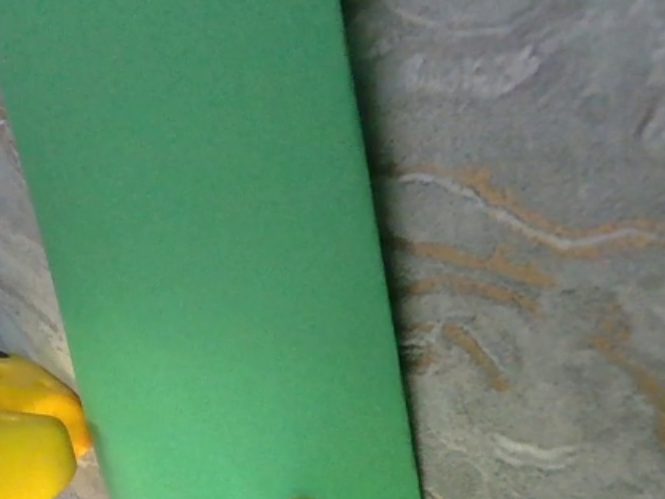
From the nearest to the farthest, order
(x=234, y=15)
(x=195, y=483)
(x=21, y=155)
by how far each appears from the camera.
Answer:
(x=234, y=15) < (x=195, y=483) < (x=21, y=155)

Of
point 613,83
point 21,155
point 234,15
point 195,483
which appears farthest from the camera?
point 21,155

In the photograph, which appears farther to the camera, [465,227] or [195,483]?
[195,483]

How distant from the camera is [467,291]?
63mm

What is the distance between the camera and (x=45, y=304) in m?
0.151

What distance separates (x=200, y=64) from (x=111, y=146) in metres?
0.031

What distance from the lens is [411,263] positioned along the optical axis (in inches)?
2.66

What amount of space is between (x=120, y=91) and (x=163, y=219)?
2.2 centimetres

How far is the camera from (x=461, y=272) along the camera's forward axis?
6.3 cm

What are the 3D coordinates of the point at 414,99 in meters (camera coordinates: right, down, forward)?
(0.008, -0.015, 0.063)

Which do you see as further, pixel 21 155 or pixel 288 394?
pixel 21 155

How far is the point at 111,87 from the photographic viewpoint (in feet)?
0.338

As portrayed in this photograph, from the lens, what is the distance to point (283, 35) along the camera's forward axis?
0.073 metres

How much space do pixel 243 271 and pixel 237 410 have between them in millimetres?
24

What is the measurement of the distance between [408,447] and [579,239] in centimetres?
3.2

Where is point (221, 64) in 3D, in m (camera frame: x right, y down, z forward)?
(-0.014, -0.024, 0.081)

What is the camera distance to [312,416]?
0.272ft

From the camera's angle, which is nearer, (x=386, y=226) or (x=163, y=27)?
(x=386, y=226)

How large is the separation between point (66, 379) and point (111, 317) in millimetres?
42

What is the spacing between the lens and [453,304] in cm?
6.5

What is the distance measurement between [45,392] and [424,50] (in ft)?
0.418

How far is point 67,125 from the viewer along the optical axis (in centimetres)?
11.8

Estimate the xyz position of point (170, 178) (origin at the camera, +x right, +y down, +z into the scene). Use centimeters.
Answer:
(-2.5, -1.1, 9.6)
